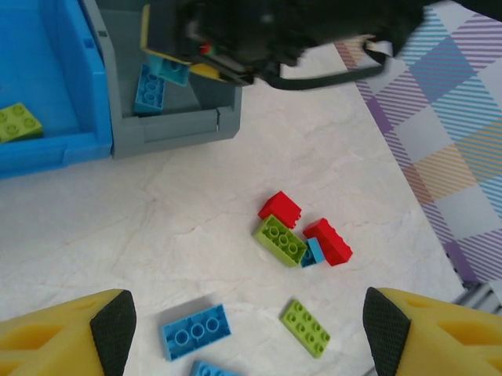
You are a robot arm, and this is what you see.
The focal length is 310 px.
For someone facing the camera, would it be right to tell them the lone lime brick at (306, 327) is on their right compared to the lone blue brick at (194, 331)?
Options: no | yes
Answer: no
Two claims: the lone lime brick at (306, 327) is to the left of the lone blue brick at (194, 331), or the lone lime brick at (306, 327) is to the right of the lone blue brick at (194, 331), from the camera's view. Which direction appears in the false claim: right or left?
Options: left | right
Answer: left
